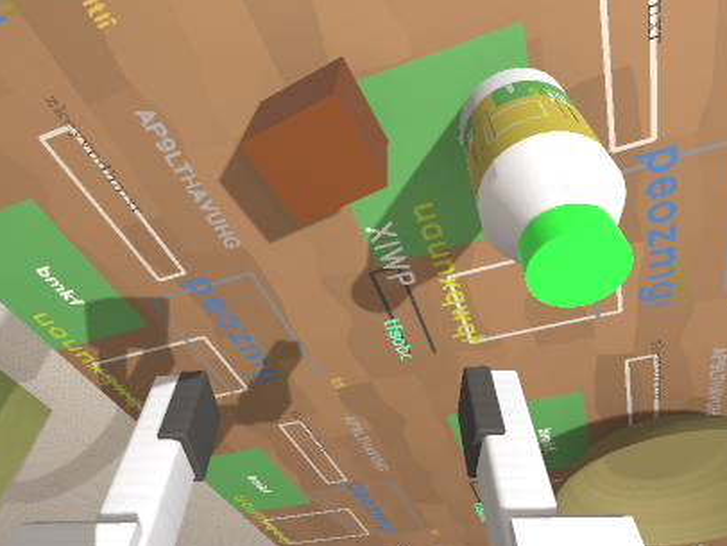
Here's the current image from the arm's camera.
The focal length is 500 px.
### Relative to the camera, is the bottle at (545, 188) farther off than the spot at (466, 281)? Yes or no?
no

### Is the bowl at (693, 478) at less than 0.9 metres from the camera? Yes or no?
yes

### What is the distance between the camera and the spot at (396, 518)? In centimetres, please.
approx. 48.9 centimetres

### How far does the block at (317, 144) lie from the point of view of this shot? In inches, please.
approx. 7.5 inches

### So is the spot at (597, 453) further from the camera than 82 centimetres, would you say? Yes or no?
no

